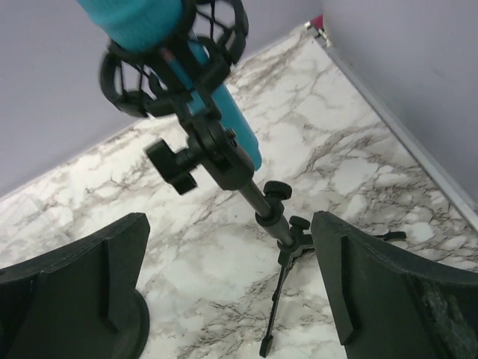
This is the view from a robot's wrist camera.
A laser rangefinder at the camera fires one pulse that strikes both the blue tube and the round black knob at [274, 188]. Does the reflection off the blue tube come back later?
No.

Suppose the blue tube leans over sideways onto the round black knob. Which side of the blue tube should be propped, left or right, camera's view?
Right.

Viewed in portrait after a clockwise quarter-turn, does the blue tube lie toward the top or bottom?
Top.

Is it correct to say that the blue tube sits nearer to the camera than the round black knob?
Yes.

Cutting away the image from the top down, is the blue tube gone before the round black knob?
Yes.

